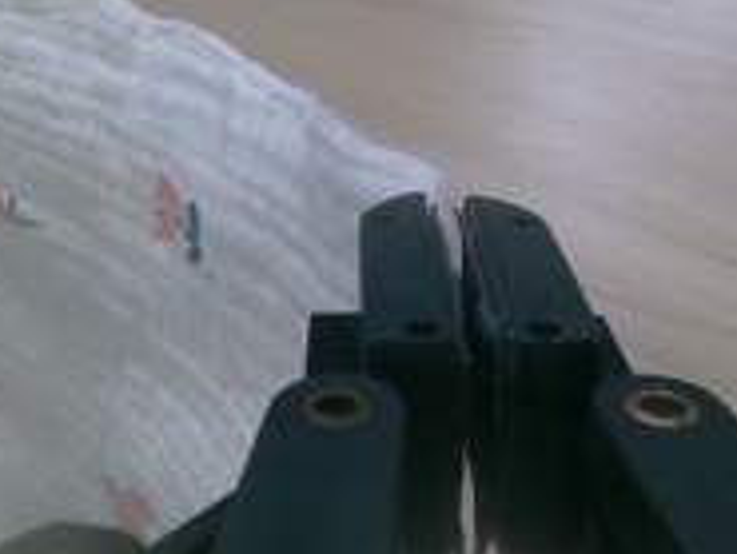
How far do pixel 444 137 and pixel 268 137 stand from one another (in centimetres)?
21.8

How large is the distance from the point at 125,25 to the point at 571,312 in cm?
14.0

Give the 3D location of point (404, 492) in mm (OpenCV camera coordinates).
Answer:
(3, 16, 65)

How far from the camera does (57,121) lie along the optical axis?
20.0cm

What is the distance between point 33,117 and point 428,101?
0.717ft

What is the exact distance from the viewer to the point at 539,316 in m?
0.081

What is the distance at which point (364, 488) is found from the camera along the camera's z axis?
0.203 feet

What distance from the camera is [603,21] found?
0.413m

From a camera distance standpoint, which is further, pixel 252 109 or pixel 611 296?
pixel 611 296

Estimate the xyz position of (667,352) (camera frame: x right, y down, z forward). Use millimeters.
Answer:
(92, 23, 268)

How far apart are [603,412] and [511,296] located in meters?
0.017

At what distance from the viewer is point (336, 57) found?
435 millimetres

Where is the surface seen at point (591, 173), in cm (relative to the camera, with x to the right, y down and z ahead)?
(8.7, -4.0, 33.4)

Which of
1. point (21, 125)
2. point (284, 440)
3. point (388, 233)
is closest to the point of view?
point (284, 440)

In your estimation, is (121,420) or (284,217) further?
(121,420)

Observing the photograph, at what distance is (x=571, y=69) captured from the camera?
388 mm

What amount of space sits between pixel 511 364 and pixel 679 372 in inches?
7.96

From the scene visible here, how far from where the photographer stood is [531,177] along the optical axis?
13.38 inches

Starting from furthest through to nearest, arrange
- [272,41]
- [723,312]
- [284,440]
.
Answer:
[272,41]
[723,312]
[284,440]

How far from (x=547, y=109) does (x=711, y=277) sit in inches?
4.57

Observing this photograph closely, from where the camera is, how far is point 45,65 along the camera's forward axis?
20.3cm

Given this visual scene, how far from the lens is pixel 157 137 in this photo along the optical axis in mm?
178
